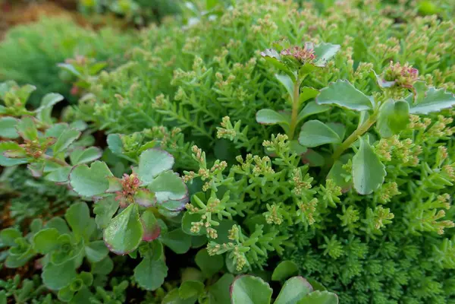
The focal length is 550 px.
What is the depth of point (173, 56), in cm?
34.2
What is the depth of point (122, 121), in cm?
32.7
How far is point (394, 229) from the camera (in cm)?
28.5
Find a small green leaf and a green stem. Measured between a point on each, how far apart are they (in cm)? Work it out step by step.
Small green leaf: pixel (367, 169), depth: about 25.0 cm
Green stem: pixel (294, 109), depth: about 27.2 cm
Difference across the image: about 4.2 cm
Depth difference = 27.2 - 25.0 = 2.2 cm
Straight-line distance = sqrt(difference across the image^2 + depth difference^2) = sqrt(4.2^2 + 2.2^2) = 4.7 cm
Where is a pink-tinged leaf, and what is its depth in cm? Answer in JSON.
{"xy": [124, 231], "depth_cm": 24.9}
